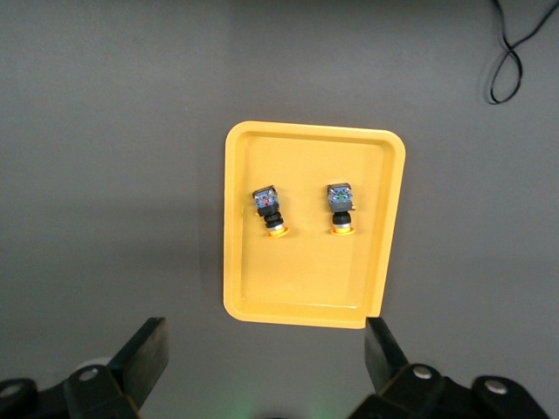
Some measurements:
**Question:** Is the point at (216,224) or the point at (157,328) the nearer one?
**Answer:** point at (157,328)

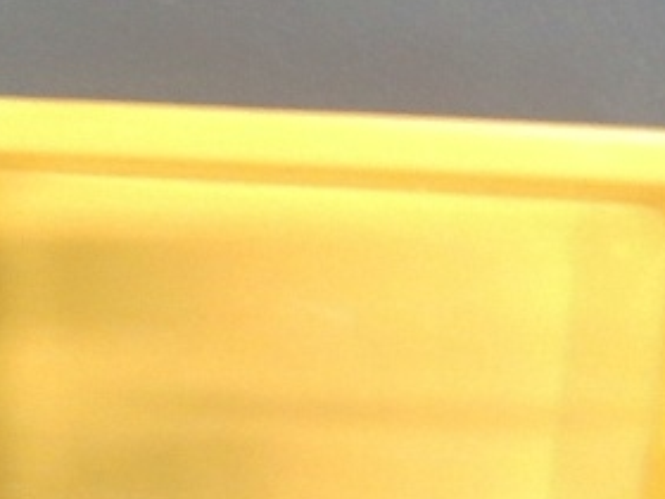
**Question:** Is the point at (131,143) or the point at (340,398) the nearer one?
**Answer:** point at (131,143)

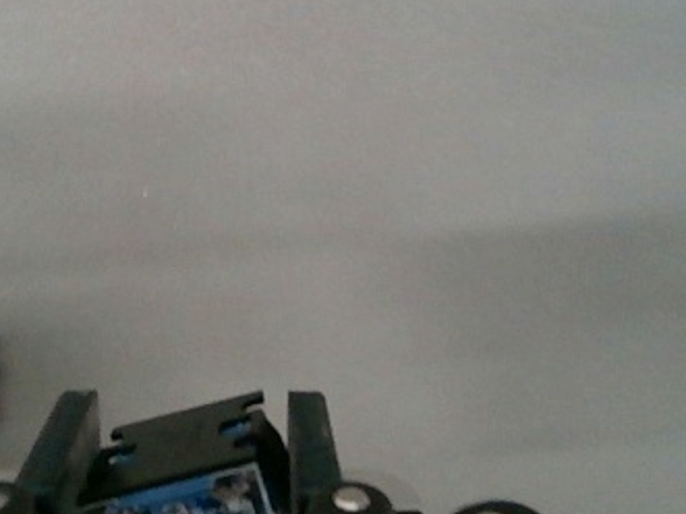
**Question:** Is the point at (378,299) or the point at (301,490) the nearer one?
**Answer:** point at (301,490)

